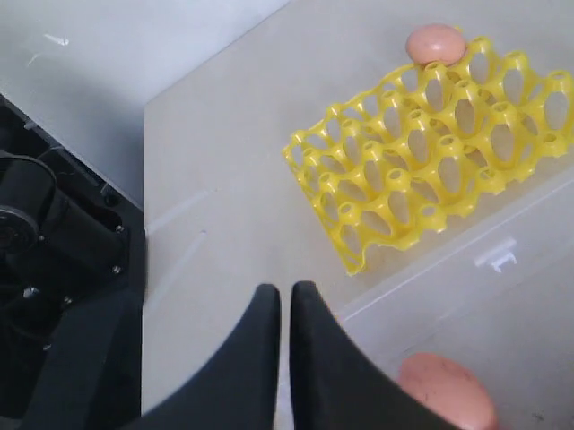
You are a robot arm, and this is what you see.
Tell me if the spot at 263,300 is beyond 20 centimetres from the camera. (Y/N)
N.
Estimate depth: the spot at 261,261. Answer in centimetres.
Around 45.0 centimetres.
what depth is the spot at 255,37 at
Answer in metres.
Around 0.834 metres.
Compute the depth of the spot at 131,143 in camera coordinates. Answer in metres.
Around 0.957 metres.
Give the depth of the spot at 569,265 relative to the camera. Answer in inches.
Around 11.7 inches.
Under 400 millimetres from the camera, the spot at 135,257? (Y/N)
N.
